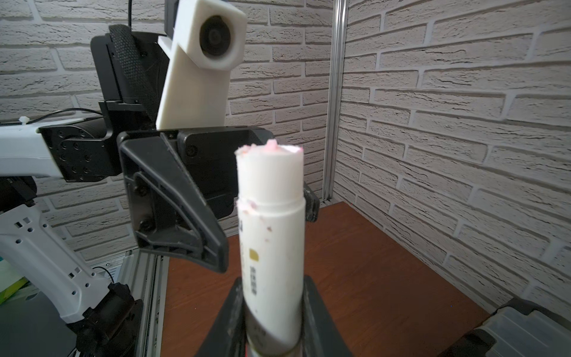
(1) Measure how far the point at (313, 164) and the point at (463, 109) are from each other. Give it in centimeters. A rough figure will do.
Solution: ~53 centimeters.
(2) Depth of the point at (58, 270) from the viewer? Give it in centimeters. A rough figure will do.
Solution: ~35 centimeters.
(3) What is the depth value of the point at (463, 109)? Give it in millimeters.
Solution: ~457 millimeters.
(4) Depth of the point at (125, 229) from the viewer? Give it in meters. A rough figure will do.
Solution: ~0.68 meters.
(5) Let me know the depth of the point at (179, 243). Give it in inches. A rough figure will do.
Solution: ~5 inches.
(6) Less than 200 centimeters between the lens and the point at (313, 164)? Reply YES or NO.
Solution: YES.
